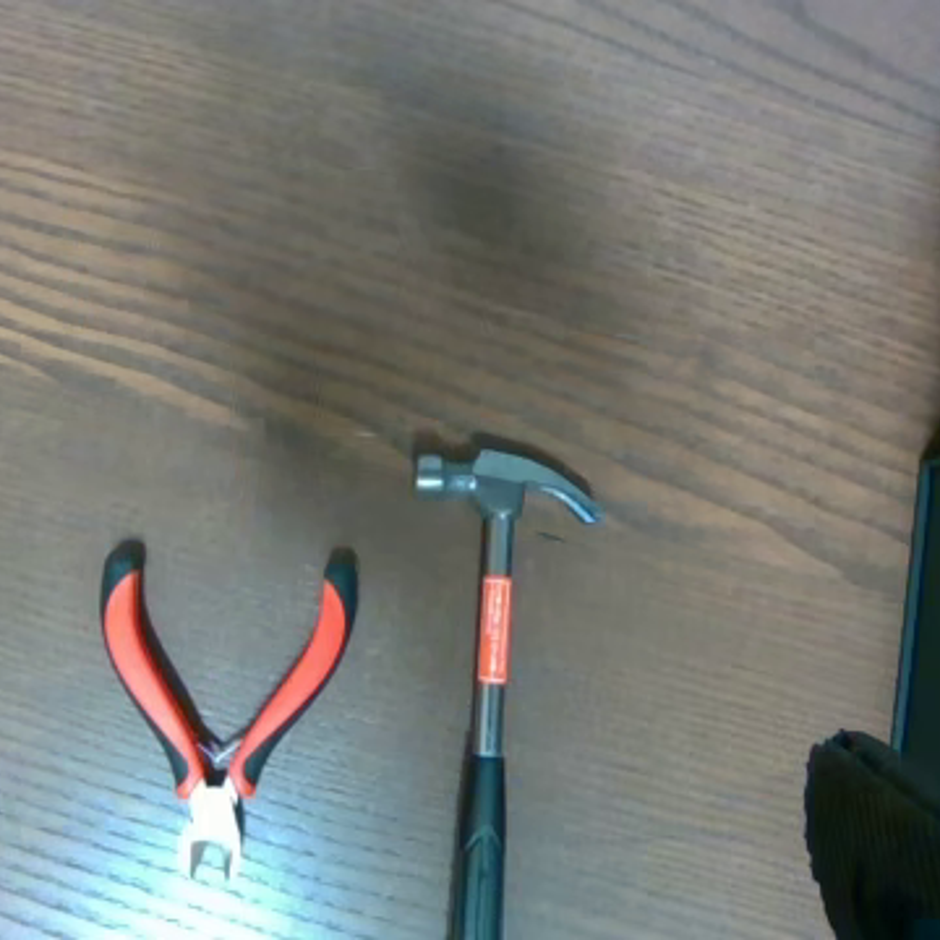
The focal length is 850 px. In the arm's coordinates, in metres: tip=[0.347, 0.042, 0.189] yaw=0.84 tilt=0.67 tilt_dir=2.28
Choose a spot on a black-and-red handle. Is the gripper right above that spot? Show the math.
Black-and-red handle: at (312, 669)
Where the gripper would land: (338, 691)
Gap right in the image ≈ -0.009 m
Gap up in the image ≈ 0.008 m
Image right, in the arm's axes = (cos(yaw), sin(yaw)) = (cos(0.84), sin(0.84)) = (0.667, 0.745)
Image up, in the arm's axes = (-sin(yaw), cos(yaw)) = (-0.745, 0.667)
Move = gap right × image right + gap up × image up = -0.009 × (0.667, 0.745) + 0.008 × (-0.745, 0.667) = (-0.012, -0.001) m
New position = tip + move = (0.347, 0.042) + (-0.012, -0.001) = (0.335, 0.041) m
Distance to move = √((-0.012)² + (-0.001)²) = 0.012 m
Lined up (within 0.02 m)? 0.012 < 0.02, so yes
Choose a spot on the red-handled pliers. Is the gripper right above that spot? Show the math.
Red-handled pliers: at (215, 766)
Where the gripper would land: (338, 691)
Gap right in the image ≈ -0.040 m
Gap up in the image ≈ -0.023 m
Image right, in the arm's axes = (cos(yaw), sin(yaw)) = (cos(0.84), sin(0.84)) = (0.667, 0.745)
Image up, in the arm's axes = (-sin(yaw), cos(yaw)) = (-0.745, 0.667)
Move = gap right × image right + gap up × image up = -0.040 × (0.667, 0.745) + (-0.023) × (-0.745, 0.667) = (-0.010, -0.045) m
New position = tip + move = (0.347, 0.042) + (-0.010, -0.045) = (0.337, -0.003) m
Distance to move = √((-0.010)² + (-0.045)²) = 0.046 m
Lined up (within 0.02 m)? 0.046 ≥ 0.02, so no
